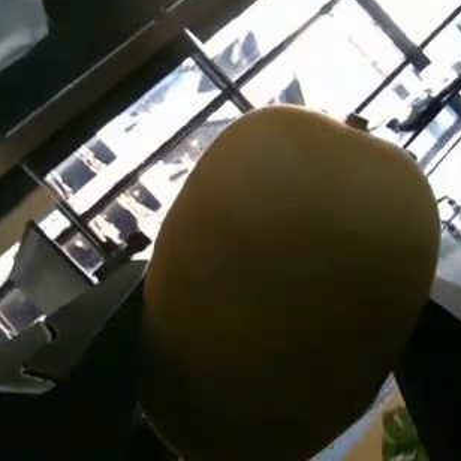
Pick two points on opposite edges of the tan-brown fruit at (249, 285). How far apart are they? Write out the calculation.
Physical size ≈ 4.4 cm
Edge pixels: (155, 245), (402, 350)
Apparent size = √((402 − 155)² + (350 − 245)²) = 268 px
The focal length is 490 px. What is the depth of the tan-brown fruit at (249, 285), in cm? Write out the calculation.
Distance = focal length × physical size ÷ apparent size = 490 × 4.4 ÷ 268 = 8.0 cm
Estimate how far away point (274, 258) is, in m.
0.07
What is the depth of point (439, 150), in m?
4.13
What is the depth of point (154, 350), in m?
0.08
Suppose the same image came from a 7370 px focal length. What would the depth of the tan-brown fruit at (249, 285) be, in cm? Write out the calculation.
Distance = focal length × physical size ÷ apparent size = 7370 × 4.4 ÷ 268 = 121.0 cm
